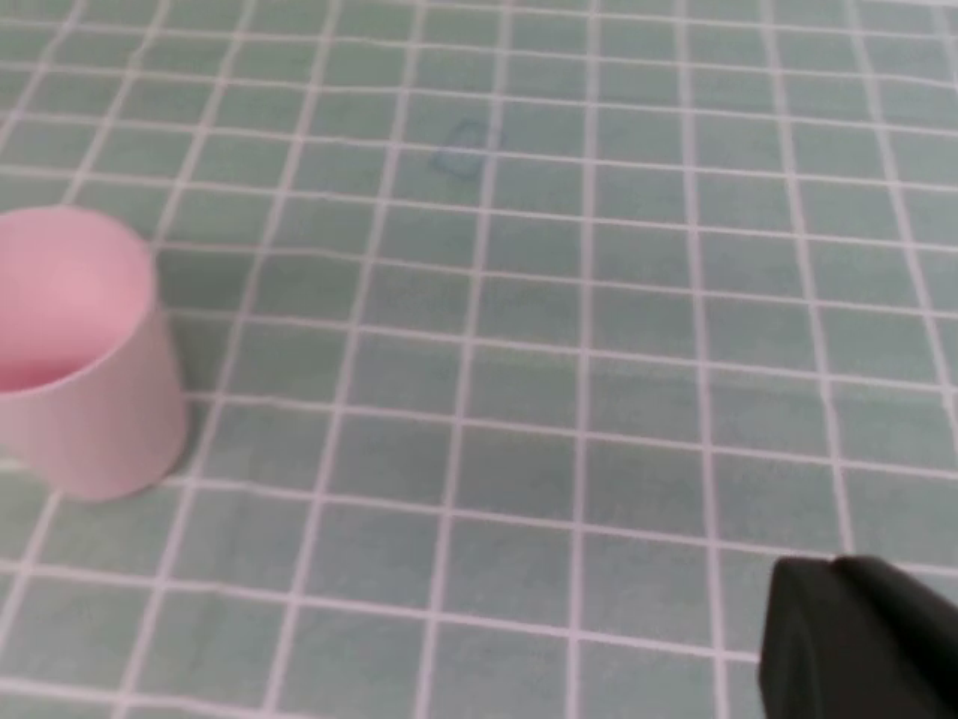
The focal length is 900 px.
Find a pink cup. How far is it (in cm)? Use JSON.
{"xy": [92, 396], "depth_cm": 27.4}
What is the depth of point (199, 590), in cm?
31.5
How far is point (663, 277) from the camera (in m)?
0.404
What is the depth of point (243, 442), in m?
0.349
